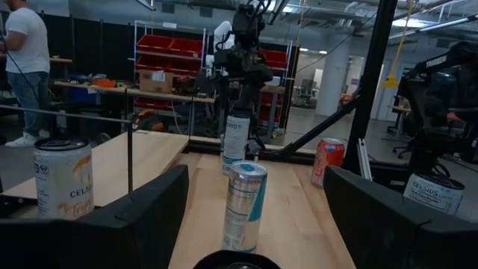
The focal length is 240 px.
Input: Suppose the white can at column 62, row 156 and the blue-and-silver can at column 248, row 172 swapped spots. In the image, which side of the white can at column 62, row 156 would the blue-and-silver can at column 248, row 172 then be on: right or left?
Output: left
Input: Would shifting the blue-and-silver can at column 248, row 172 to the left, in the camera's view, reduce its clearance from the white can at column 62, row 156?
Output: yes
